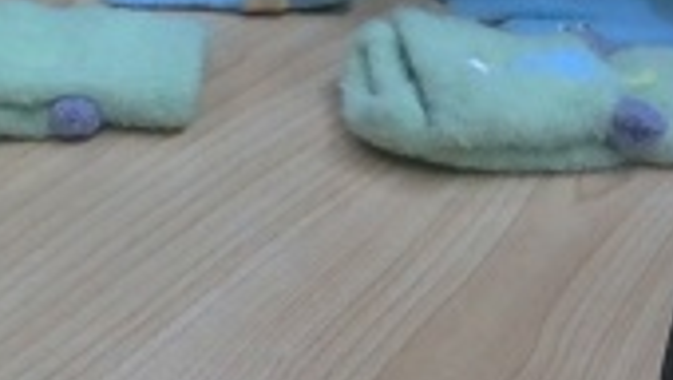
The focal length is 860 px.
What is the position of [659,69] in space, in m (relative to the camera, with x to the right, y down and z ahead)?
(0.096, -0.037, 0.286)

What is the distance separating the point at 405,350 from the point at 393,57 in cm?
11.2

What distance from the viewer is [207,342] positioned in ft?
0.621

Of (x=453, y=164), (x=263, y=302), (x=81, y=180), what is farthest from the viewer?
(x=453, y=164)

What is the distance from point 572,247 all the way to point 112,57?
0.481 ft

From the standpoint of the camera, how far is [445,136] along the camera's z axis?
0.831 feet

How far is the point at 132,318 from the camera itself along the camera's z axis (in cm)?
19.3

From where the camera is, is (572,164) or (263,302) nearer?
(263,302)

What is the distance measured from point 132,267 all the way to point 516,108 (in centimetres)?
11.9

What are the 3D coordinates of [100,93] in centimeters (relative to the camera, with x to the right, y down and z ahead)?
(-7.2, -3.0, 25.6)

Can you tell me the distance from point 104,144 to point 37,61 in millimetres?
35

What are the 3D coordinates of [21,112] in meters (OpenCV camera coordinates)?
(-0.096, -0.024, 0.252)

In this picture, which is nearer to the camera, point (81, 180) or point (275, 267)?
point (275, 267)

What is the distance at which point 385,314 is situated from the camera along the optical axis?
8.02 inches

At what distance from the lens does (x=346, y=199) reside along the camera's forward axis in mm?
244

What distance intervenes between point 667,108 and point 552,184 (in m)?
0.042

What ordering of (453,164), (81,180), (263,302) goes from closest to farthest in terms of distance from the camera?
1. (263,302)
2. (81,180)
3. (453,164)

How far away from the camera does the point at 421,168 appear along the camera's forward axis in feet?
0.858

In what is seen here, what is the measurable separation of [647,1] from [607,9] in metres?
0.016

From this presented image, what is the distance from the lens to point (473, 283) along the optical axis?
0.218 meters

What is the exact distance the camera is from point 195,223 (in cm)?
22.8

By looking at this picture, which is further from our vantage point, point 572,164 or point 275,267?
point 572,164

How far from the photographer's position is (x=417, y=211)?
0.794ft
